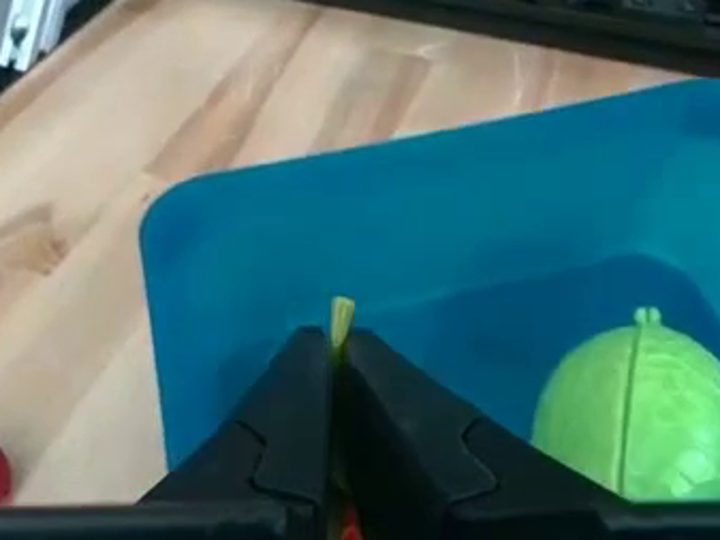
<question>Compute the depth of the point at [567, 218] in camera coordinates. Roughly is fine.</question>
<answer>23 cm.</answer>
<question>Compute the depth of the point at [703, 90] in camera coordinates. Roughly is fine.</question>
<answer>21 cm.</answer>
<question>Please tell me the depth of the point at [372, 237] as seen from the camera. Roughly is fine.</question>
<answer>21 cm.</answer>
